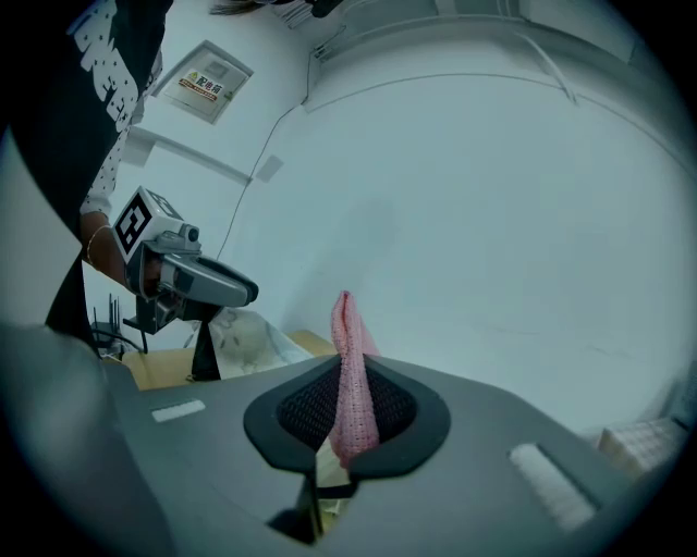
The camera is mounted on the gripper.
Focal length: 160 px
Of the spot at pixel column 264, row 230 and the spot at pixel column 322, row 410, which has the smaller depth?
The spot at pixel column 322, row 410
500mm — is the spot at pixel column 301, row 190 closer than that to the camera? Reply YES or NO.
NO
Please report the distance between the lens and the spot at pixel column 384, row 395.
67mm
